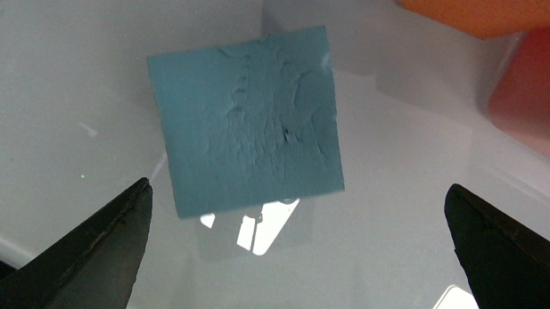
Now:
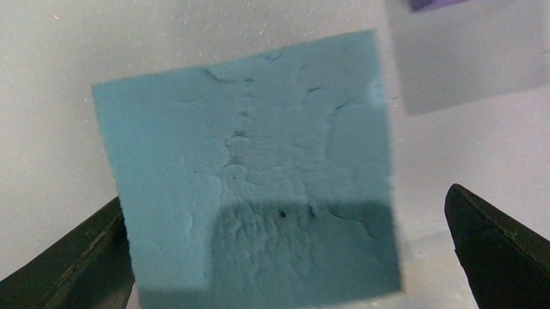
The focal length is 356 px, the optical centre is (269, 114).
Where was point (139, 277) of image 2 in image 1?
moved
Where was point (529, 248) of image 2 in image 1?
on the gripper
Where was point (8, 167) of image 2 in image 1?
out of view
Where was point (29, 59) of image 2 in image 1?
out of view
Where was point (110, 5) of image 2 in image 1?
out of view
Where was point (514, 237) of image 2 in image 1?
on the gripper
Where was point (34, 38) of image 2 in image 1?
out of view
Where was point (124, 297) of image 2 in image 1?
on the gripper
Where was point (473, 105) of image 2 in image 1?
out of view
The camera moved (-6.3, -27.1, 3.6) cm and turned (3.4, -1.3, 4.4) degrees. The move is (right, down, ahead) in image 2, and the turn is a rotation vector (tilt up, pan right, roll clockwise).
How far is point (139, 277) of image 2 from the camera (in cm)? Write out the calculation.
Match in image 1: it moved, so can't triangulate
Depth ≈ 7.4 cm
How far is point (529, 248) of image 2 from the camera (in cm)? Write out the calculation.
Match in image 1: it moves with the camera, so can't triangulate
Depth ≈ 7.2 cm
